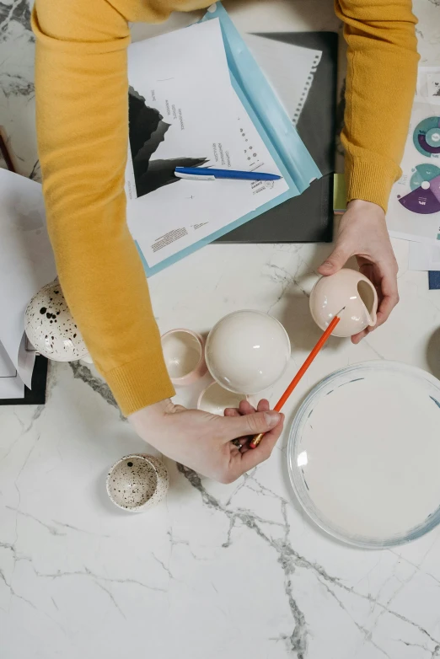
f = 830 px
distance between the blue ballpoint pen at (222, 174) and the orange pencil at (300, 374) (millimetres)	277
est. distance the white ceramic sphere at (247, 351) to the black binder at (321, 148) (millimetres)	301
the black binder at (321, 148) distance from lens (millimetres)	1063
Euclidean distance pixel (43, 420) to the ribbed sweater cuff at (140, 383) (millimetres)	193
the orange pencil depth (from camera) (millimetres)	969
distance camera to the white ceramic sphere at (247, 351) (millimetres)	938
